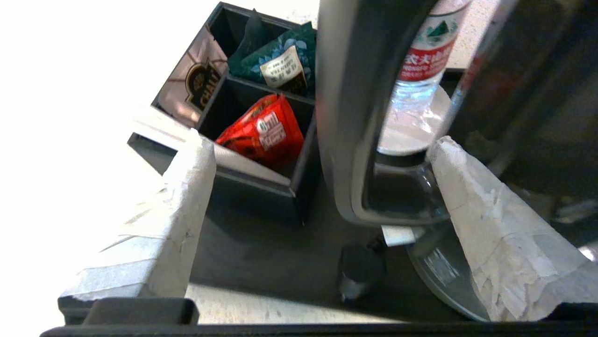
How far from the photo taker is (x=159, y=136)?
196mm

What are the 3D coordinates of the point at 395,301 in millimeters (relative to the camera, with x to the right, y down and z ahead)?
(62, 87, 198)

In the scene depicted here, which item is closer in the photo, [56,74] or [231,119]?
[231,119]

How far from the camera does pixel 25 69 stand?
350 mm

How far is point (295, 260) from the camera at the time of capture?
0.216 m

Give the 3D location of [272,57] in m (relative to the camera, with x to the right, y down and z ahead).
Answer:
(-0.024, -0.094, 0.250)

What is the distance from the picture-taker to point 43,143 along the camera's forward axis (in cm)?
29.1

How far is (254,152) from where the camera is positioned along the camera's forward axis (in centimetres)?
24.5

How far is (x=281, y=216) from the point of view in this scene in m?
0.225

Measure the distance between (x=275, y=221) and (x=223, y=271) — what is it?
0.052 m

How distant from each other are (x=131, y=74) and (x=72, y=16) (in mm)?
168

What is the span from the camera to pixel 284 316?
0.198 metres

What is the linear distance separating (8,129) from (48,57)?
0.107 m

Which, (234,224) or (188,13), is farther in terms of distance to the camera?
(188,13)

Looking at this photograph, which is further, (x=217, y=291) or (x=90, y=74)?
(x=90, y=74)

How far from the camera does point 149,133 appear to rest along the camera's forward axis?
0.637ft

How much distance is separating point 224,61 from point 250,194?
13.6 centimetres
